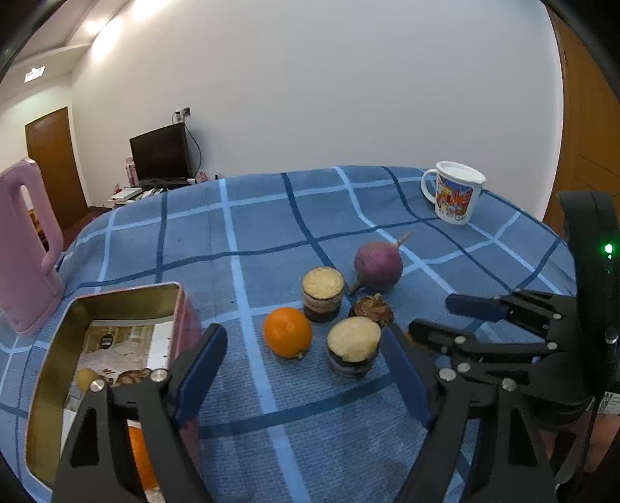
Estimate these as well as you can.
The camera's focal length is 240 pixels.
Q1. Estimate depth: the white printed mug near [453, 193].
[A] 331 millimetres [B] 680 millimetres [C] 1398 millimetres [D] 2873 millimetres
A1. A

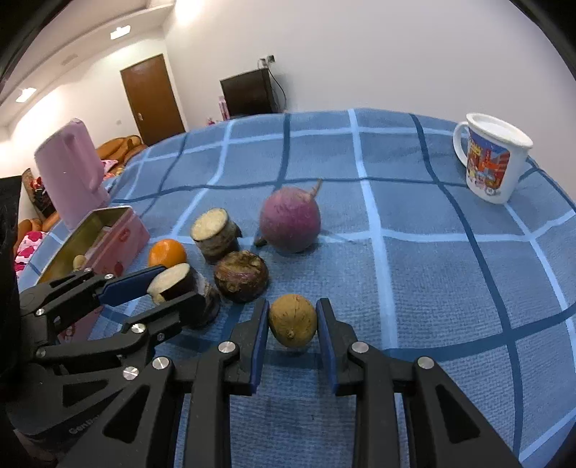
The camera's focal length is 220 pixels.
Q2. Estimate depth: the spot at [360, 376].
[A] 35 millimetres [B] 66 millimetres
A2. B

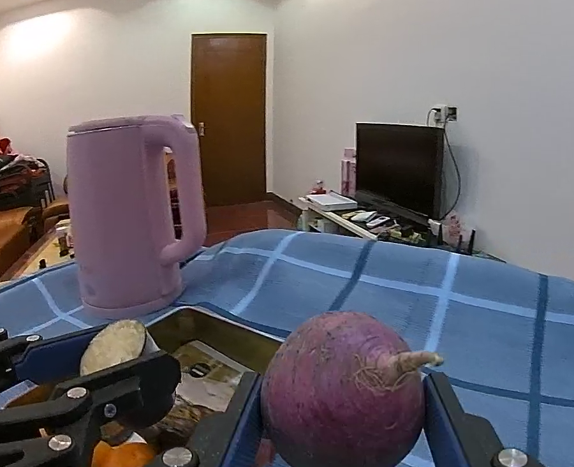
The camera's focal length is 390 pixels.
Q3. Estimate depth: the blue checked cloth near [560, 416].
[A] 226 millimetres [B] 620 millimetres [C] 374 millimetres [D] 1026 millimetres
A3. A

